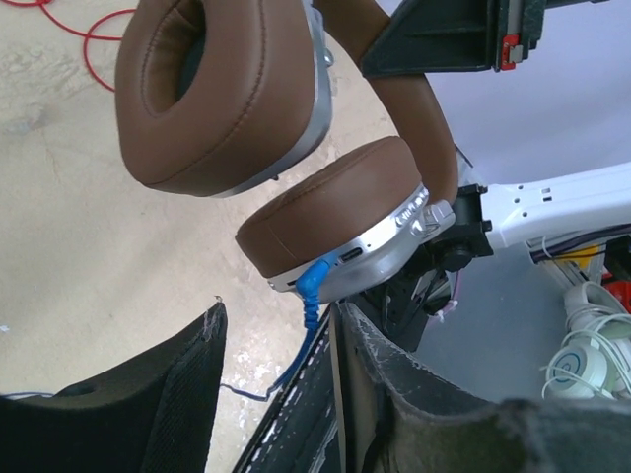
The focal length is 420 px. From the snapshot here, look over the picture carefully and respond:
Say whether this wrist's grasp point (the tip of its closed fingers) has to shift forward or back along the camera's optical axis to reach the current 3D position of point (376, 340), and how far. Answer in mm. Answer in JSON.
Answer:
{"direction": "back", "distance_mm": 40}

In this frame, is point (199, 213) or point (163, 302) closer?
point (163, 302)

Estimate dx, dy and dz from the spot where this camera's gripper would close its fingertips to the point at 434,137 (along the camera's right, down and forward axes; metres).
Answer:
(0.086, -0.090, 0.127)

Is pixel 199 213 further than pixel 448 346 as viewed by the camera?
No

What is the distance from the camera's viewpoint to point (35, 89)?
1.324ft

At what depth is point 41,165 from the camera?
0.385 metres

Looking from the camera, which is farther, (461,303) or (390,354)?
(461,303)

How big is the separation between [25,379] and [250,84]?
0.341 metres

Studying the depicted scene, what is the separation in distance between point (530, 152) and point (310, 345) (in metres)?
0.529

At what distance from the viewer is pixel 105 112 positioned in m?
0.435

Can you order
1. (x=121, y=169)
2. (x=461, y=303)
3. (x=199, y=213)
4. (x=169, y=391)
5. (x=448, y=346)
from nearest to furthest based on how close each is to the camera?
(x=169, y=391)
(x=121, y=169)
(x=199, y=213)
(x=448, y=346)
(x=461, y=303)

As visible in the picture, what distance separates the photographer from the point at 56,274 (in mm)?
362

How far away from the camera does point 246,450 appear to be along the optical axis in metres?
0.403

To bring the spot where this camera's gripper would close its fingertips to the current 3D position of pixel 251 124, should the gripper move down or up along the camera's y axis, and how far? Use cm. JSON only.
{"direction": "up", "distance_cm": 5.5}

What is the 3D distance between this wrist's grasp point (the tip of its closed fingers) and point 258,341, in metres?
0.317

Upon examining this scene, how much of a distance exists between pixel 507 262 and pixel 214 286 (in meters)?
0.546

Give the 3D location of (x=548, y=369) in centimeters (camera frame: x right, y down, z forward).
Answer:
(38.0, 21.6, 68.8)

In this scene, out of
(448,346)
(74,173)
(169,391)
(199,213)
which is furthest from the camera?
(448,346)

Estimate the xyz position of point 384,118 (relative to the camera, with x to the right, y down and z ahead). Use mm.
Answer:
(114, -195, 707)

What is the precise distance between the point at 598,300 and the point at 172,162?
0.875m

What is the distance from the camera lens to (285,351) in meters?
0.461

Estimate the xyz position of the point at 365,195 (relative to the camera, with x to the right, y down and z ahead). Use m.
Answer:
(0.017, -0.014, 0.146)

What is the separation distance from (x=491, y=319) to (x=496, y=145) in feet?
1.005

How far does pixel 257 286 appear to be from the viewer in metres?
0.469

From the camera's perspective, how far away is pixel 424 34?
259mm

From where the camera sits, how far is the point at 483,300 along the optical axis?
67.8cm

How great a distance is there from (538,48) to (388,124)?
0.784 ft
